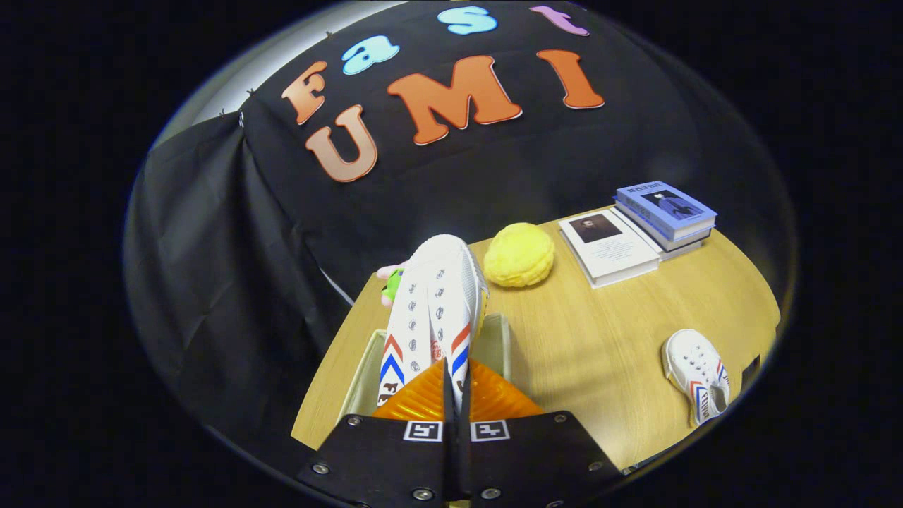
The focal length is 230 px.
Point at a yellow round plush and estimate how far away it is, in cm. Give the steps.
Location: (518, 258)
Edge pixels: (485, 255), (553, 255)
Span in pixels = 553 - 485 = 68 px
True span ≈ 13.9 cm
Distance from the camera = focal length × true span / span in pixels = 230 × 13.9 / 68 = 47.0 cm
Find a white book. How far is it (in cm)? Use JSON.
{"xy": [616, 256], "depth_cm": 38.5}
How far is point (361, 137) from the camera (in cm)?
63.0
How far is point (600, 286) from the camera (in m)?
0.388
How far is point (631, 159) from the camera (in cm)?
53.2
